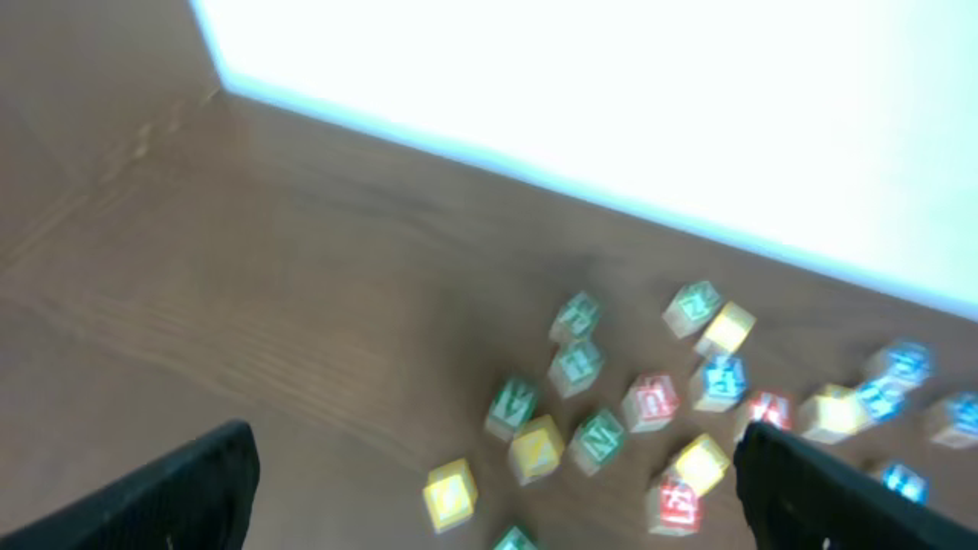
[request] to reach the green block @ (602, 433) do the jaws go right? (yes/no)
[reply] yes
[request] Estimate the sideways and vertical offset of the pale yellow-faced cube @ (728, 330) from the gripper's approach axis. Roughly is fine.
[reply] 22 centimetres right; 18 centimetres down
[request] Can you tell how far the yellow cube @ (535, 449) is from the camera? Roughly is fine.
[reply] 39 centimetres
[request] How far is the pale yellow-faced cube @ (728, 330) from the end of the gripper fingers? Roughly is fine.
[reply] 44 centimetres
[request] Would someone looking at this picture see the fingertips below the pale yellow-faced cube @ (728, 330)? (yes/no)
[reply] yes
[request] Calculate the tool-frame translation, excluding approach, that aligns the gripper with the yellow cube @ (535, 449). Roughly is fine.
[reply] 3 centimetres right; 22 centimetres down
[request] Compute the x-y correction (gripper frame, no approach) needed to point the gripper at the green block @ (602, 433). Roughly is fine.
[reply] 9 centimetres right; 22 centimetres down
